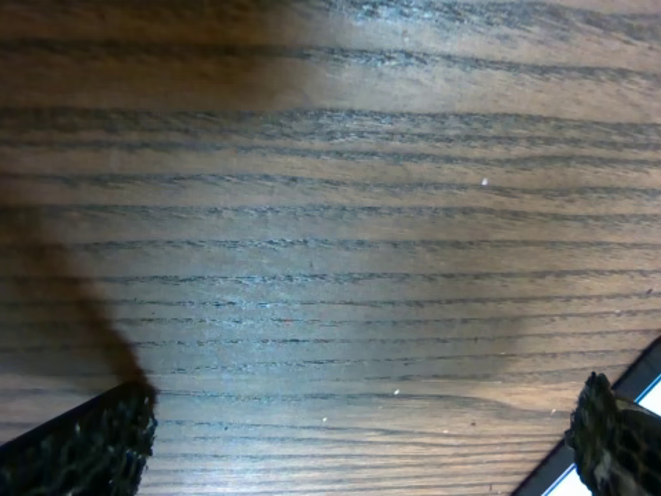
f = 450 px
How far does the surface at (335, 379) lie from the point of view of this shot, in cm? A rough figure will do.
11 centimeters

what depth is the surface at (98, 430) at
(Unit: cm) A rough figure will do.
8 centimeters

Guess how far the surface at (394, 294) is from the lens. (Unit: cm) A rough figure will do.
10 centimeters

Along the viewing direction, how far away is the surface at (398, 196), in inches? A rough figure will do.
3 inches

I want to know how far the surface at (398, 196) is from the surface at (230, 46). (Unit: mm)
38 millimeters

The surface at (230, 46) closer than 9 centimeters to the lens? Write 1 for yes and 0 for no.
1

